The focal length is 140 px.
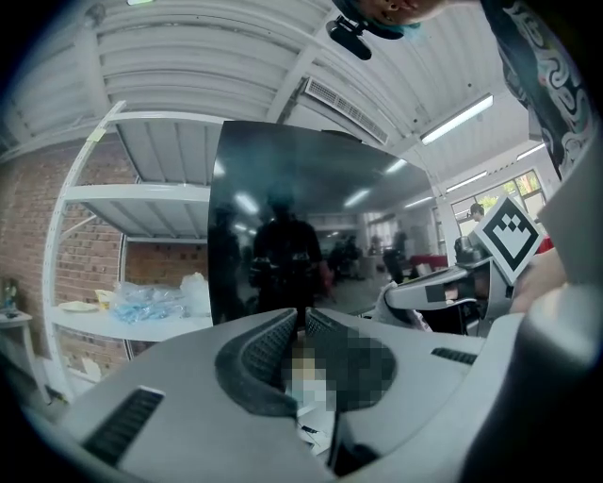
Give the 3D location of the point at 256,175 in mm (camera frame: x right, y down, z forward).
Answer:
(-136, -191, 402)

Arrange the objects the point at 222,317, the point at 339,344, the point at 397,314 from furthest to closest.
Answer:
1. the point at 222,317
2. the point at 397,314
3. the point at 339,344

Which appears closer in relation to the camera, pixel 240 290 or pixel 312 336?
pixel 312 336

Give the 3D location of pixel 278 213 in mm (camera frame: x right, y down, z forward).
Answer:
(-68, -73, 408)

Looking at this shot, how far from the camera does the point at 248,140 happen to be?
40.6 cm

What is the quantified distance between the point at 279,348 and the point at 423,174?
122.1cm

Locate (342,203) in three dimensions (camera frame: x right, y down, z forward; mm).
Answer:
(145, -126, 490)

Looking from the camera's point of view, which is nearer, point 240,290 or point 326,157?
point 240,290

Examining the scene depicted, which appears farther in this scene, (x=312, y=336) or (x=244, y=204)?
(x=244, y=204)

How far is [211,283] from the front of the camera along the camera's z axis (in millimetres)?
322

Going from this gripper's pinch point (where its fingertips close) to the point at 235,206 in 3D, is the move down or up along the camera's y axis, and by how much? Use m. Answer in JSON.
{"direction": "up", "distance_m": 0.144}

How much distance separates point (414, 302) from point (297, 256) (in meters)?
0.31

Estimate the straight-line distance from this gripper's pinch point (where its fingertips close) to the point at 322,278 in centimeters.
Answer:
32.7

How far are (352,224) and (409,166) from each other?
65.1 centimetres

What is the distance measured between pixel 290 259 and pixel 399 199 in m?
0.61

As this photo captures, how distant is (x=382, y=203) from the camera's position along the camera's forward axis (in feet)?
1.84

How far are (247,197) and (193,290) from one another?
43.6 centimetres

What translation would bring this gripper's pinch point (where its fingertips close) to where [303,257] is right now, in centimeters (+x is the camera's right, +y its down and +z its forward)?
(-0.2, 0.1, 30.4)

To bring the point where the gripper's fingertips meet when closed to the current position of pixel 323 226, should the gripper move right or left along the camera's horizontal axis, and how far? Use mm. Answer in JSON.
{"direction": "right", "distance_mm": 62}

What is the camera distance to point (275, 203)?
40.9 cm

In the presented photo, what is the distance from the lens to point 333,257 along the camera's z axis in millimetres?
449

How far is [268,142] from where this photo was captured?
42.8 centimetres

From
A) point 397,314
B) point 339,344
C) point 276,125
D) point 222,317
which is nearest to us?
point 339,344

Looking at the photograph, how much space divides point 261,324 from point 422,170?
1.24 metres

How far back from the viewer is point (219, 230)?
34.7 cm

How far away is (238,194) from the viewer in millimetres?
377

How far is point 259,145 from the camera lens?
416 mm
